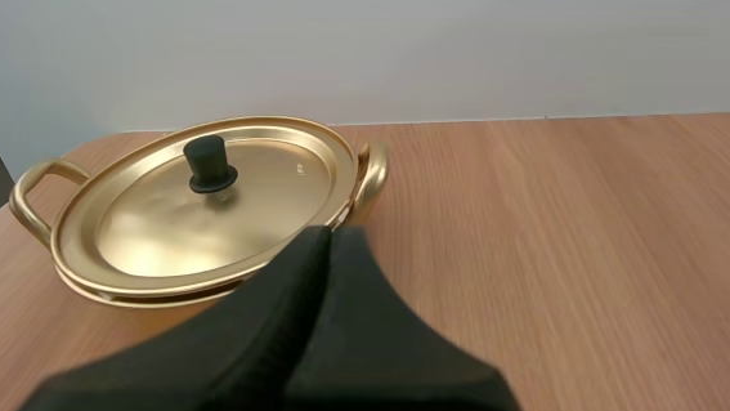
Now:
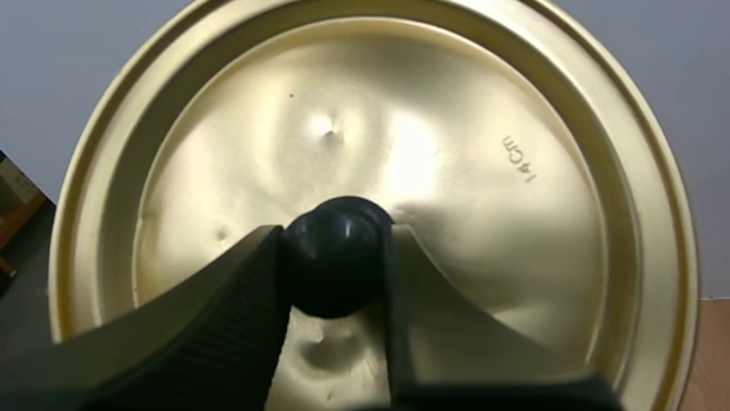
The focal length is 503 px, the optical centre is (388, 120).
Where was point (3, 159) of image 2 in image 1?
out of view
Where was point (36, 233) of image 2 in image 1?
out of view
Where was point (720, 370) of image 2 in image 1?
[538, 154]
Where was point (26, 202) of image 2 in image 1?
out of view
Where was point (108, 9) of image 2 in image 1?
out of view
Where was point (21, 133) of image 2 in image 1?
out of view
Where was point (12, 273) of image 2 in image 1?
out of view
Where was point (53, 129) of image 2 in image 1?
out of view
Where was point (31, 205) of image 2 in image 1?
out of view
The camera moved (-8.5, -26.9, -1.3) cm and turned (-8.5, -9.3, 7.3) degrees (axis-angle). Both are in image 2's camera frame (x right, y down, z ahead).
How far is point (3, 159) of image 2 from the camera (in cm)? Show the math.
Match in image 1: out of view, so can't triangulate
Depth ≈ 199.5 cm
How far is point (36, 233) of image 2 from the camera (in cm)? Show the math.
Match in image 1: out of view, so can't triangulate
Depth ≈ 209.7 cm
